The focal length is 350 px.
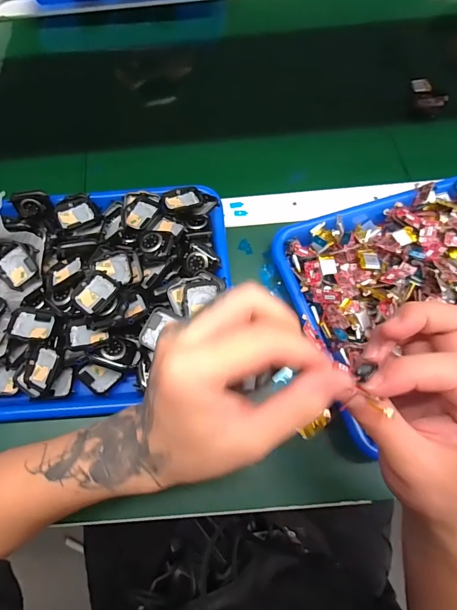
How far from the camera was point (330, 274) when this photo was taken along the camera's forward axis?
0.387 metres

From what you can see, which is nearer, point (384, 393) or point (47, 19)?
point (384, 393)

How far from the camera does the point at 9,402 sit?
1.086ft

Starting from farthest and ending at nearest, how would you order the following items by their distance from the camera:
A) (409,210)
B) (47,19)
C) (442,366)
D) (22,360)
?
(47,19) > (409,210) > (22,360) > (442,366)

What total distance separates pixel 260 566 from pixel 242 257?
344 millimetres

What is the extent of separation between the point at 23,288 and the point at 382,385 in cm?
33.6

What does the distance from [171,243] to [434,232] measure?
0.903 feet

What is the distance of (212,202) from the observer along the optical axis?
390mm

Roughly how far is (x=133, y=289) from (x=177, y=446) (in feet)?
0.675

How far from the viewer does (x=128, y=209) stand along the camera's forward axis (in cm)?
39.0

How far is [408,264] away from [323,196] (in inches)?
5.17

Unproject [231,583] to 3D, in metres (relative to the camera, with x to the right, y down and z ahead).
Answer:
(-0.002, 0.287, 0.371)

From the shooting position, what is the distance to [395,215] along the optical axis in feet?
1.355

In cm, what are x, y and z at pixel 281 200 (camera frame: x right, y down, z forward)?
(5.9, -13.1, 45.0)

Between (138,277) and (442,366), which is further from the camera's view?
(138,277)

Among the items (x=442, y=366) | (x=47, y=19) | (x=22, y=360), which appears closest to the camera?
(x=442, y=366)

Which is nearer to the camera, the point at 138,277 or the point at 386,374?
the point at 386,374

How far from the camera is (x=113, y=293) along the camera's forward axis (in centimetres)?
33.1

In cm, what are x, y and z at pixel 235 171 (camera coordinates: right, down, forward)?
(0.4, -24.4, 64.9)

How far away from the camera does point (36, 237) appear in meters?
0.355

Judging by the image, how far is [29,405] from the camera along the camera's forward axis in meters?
0.327

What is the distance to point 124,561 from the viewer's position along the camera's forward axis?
17.16 inches

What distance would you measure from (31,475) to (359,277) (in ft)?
1.138
